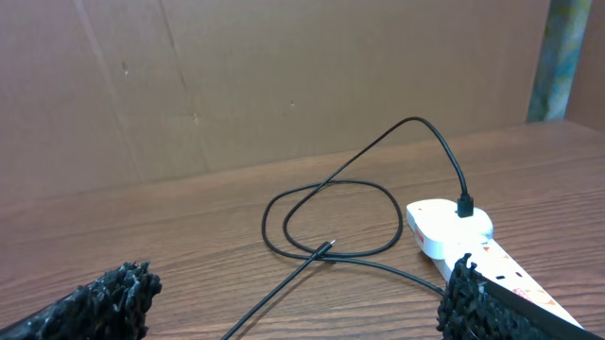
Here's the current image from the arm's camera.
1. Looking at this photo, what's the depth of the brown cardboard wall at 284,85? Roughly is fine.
23 in
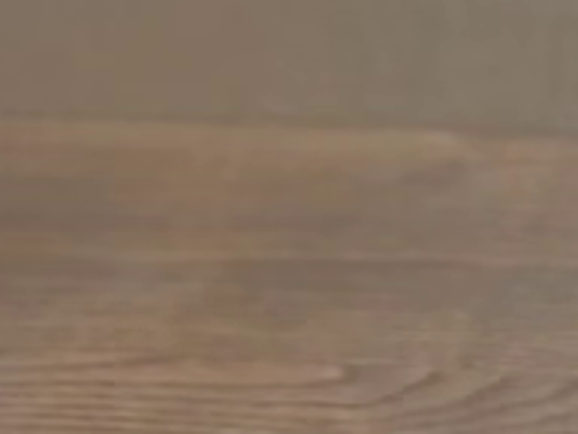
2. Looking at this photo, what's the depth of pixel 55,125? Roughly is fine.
27 in
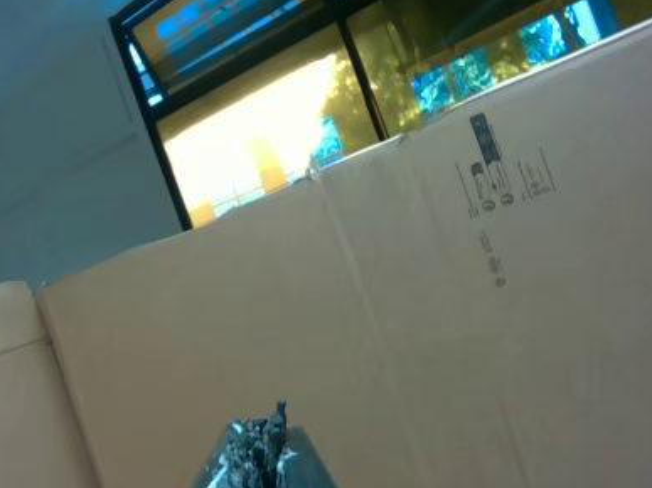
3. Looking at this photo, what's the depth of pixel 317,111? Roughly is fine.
115 in
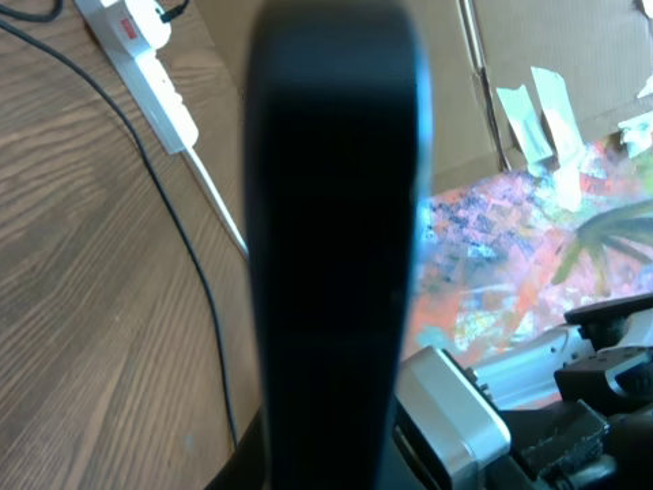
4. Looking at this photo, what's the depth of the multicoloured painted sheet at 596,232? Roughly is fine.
39 in
